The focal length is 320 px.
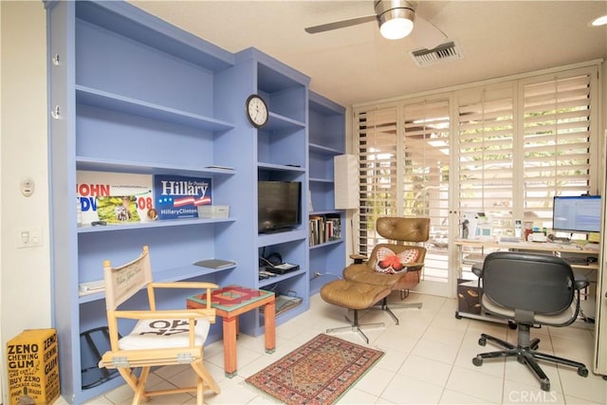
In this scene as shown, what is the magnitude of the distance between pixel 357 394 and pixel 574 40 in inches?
128

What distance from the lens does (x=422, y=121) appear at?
3.92 m

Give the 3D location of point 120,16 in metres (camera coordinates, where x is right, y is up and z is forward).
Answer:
(-1.18, 1.20, 2.05)

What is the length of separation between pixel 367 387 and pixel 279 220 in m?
1.62

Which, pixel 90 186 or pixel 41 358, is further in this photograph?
pixel 90 186

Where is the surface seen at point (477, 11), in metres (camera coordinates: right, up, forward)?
(1.21, 1.32, 2.19)

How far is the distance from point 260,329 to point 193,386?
884 millimetres

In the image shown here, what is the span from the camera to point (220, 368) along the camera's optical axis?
2.29 m

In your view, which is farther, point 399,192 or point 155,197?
point 399,192

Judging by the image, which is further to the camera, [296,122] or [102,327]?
[296,122]

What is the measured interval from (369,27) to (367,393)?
256 centimetres

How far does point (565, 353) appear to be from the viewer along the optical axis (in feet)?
8.04

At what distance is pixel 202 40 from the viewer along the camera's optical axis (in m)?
2.54

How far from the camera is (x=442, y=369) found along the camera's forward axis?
2.24 metres

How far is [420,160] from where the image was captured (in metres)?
3.90

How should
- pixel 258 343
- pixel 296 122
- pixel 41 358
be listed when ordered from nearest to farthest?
1. pixel 41 358
2. pixel 258 343
3. pixel 296 122

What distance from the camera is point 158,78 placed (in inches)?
99.2

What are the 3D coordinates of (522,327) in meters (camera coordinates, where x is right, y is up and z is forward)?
(1.58, -0.91, 2.29)

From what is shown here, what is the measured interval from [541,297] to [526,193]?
172cm

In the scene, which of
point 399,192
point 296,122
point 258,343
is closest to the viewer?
point 258,343

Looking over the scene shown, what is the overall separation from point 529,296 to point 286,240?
197 cm

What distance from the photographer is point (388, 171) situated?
417 cm

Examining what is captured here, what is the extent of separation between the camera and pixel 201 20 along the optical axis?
2281mm
